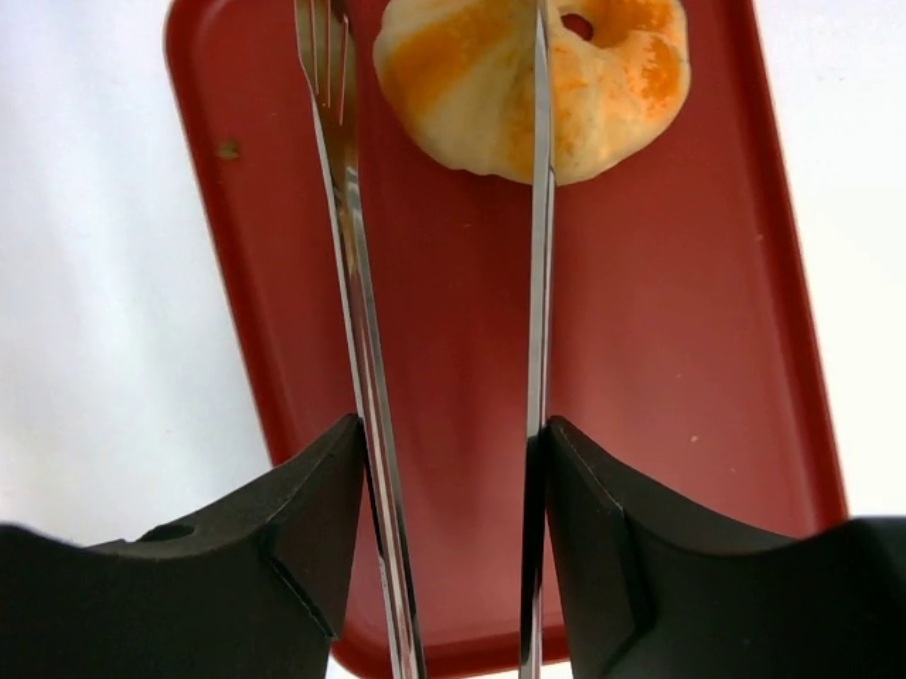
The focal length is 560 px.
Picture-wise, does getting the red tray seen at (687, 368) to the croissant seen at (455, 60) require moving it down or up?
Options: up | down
up
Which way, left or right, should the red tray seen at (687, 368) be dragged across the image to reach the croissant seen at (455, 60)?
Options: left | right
left
